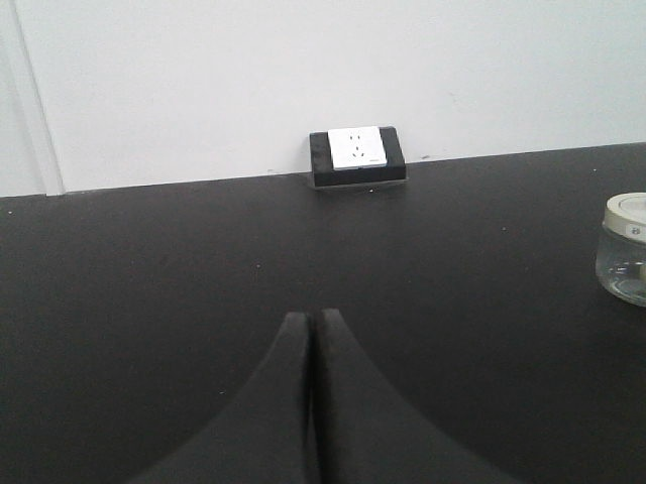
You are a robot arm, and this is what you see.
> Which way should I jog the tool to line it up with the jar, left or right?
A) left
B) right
B)
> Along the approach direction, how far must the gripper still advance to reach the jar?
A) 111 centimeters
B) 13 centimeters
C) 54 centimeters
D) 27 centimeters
D)
